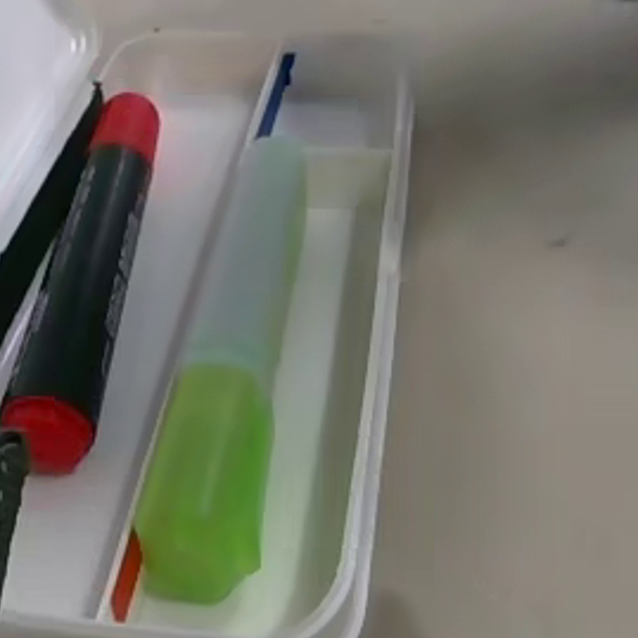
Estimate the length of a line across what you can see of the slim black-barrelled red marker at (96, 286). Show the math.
Real span ≈ 1.7 cm
Opposite edges: (48, 271), (124, 296)
Apparent span = √((124 − 48)² + (296 − 271)²) = 80 px
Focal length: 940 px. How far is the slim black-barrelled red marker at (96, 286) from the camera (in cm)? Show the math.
Depth = focal length × real span ÷ apparent span = 940 × 1.7 ÷ 80 = 20.0 cm
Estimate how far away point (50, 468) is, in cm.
18.2
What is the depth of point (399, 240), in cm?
20.4
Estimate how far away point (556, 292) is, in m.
0.210
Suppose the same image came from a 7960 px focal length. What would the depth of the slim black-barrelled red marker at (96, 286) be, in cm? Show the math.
Depth = focal length × real span ÷ apparent span = 7960 × 1.7 ÷ 80 = 169.2 cm
